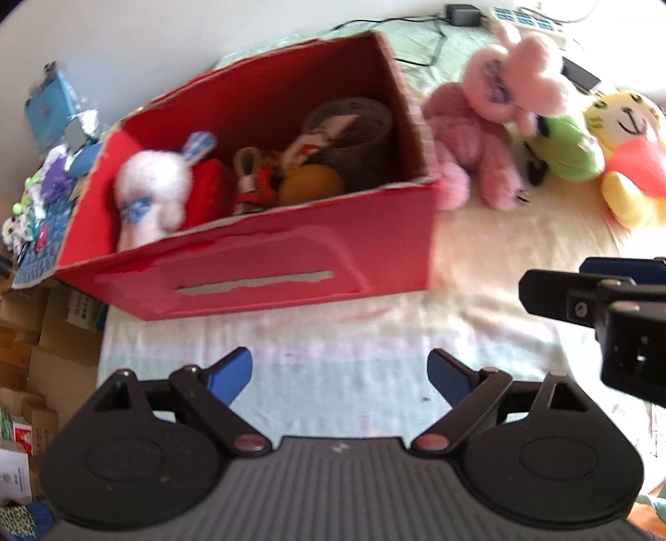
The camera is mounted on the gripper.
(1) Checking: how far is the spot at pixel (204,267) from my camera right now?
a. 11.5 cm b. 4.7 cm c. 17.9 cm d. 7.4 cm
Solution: c
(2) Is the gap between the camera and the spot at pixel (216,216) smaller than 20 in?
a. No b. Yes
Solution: b
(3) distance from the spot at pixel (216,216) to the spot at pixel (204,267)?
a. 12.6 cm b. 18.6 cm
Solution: a
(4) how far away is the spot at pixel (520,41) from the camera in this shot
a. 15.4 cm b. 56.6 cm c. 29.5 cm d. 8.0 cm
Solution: a
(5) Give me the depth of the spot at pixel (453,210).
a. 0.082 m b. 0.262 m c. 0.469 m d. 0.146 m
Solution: b
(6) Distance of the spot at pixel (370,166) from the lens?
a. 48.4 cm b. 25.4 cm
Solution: b
